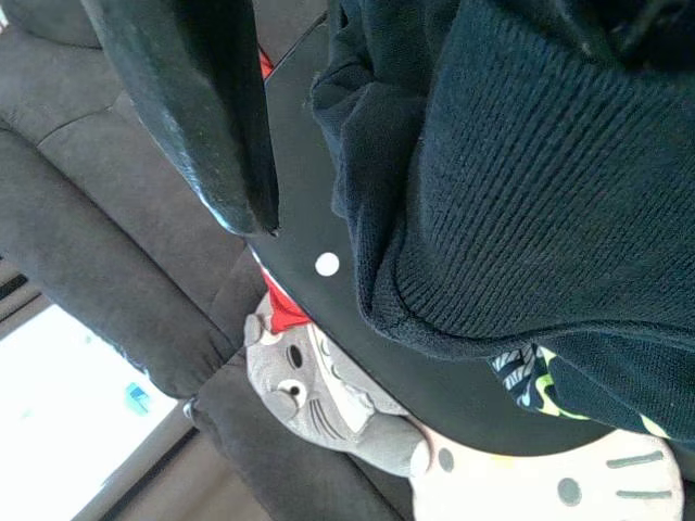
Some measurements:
* **which nearer the spot at (389,408) vs the dark knit garment located at (522,183):** the dark knit garment located at (522,183)
* **front-most of the spot at (252,179), the spot at (129,337):** the spot at (252,179)
* **camera proximity the spot at (333,448) vs the spot at (380,59):** the spot at (380,59)
* **range the spot at (110,243) to the dark knit garment located at (522,183):** 0.81 m
* **the spot at (518,116) range from camera:** 0.06 m
* **the spot at (110,243) depth (from camera):** 0.74 m
* **the spot at (333,448) / the spot at (389,408) distance:** 0.13 m
